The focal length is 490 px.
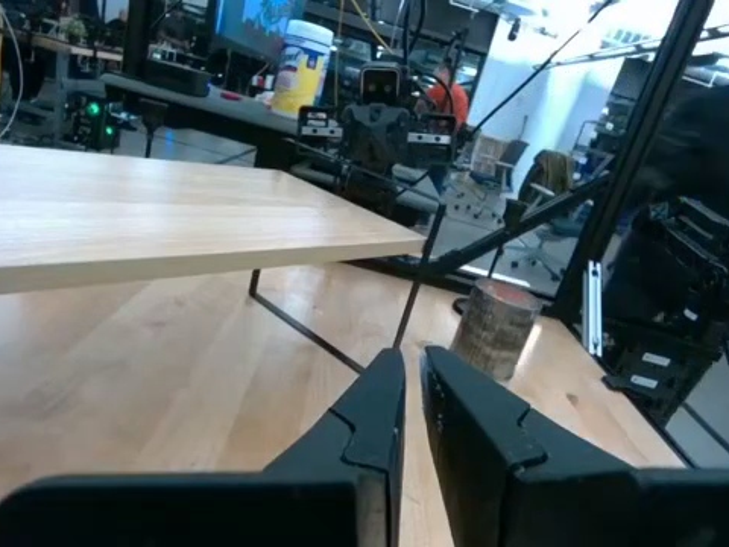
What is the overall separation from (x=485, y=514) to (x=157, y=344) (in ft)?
1.328

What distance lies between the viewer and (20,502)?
0.115 feet

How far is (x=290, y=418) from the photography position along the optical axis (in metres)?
0.377

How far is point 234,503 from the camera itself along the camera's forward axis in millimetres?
35

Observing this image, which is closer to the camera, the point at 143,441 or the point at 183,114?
the point at 143,441

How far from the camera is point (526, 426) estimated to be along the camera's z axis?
6.7 centimetres

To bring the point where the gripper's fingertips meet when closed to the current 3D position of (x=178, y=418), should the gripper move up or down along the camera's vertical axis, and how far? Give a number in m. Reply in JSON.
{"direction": "down", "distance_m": 0.082}

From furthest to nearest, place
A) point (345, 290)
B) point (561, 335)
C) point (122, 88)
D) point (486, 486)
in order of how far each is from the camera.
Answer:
point (122, 88) → point (561, 335) → point (345, 290) → point (486, 486)

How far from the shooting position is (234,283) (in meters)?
0.583

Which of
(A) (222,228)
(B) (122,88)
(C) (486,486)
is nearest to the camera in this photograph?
(C) (486,486)

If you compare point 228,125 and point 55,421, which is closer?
point 55,421

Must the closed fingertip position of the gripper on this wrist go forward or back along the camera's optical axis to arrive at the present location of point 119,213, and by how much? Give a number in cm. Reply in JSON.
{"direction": "forward", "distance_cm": 15.9}

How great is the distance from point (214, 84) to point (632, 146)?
3.462ft

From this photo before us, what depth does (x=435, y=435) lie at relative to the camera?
0.093m

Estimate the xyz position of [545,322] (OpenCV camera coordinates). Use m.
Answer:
(0.285, 0.078, 0.772)

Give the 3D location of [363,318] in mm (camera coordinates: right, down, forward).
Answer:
(-1, 53, 588)

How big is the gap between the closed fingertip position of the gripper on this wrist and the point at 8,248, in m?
0.178

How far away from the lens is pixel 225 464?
31.6 centimetres

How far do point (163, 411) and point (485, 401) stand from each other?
324mm

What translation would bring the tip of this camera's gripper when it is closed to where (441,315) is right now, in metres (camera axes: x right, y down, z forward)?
(0.094, 0.037, 0.562)

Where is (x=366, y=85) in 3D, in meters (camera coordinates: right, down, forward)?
(0.003, -0.220, 0.578)

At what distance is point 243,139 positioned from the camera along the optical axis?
1.082m

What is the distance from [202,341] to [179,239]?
0.210 meters

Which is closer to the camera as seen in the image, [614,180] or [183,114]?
[614,180]

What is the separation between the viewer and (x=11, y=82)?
4.089m

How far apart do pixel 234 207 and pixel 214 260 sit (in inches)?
3.83

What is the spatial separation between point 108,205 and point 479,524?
0.886ft
